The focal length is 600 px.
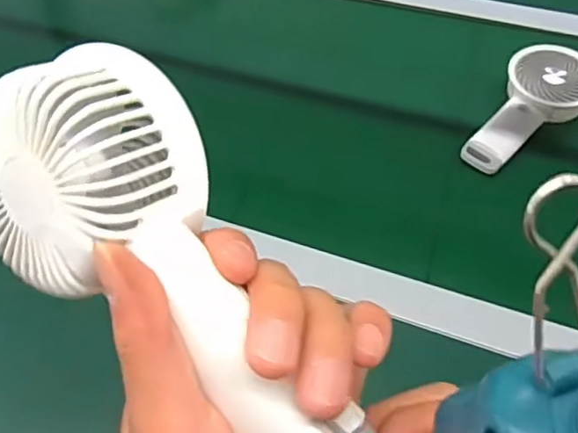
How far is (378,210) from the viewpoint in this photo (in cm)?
57.6

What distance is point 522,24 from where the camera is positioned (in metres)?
0.709

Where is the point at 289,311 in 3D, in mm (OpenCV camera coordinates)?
(0, 26, 176)

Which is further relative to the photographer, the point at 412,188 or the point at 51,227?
the point at 412,188

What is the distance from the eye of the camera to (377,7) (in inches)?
28.55

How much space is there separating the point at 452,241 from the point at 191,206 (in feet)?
1.340

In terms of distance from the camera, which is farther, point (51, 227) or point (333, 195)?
point (333, 195)

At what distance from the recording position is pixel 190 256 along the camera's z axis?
0.196m

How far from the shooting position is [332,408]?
172mm

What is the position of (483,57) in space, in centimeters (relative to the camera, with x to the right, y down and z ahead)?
(23.6, -19.6, 71.9)

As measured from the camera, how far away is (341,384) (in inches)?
6.91

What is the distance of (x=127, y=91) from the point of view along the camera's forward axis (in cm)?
19.5

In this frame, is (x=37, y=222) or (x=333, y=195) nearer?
(x=37, y=222)

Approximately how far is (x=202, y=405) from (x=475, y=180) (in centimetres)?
47.4

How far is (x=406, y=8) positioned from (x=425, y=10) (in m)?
0.024

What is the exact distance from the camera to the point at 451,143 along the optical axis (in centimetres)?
61.3

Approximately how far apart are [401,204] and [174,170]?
0.405 meters

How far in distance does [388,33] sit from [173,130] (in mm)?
591

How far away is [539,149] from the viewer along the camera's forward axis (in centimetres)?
63.2

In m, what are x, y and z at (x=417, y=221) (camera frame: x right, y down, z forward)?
(0.119, 0.002, 0.570)

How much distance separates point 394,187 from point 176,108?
0.408 meters
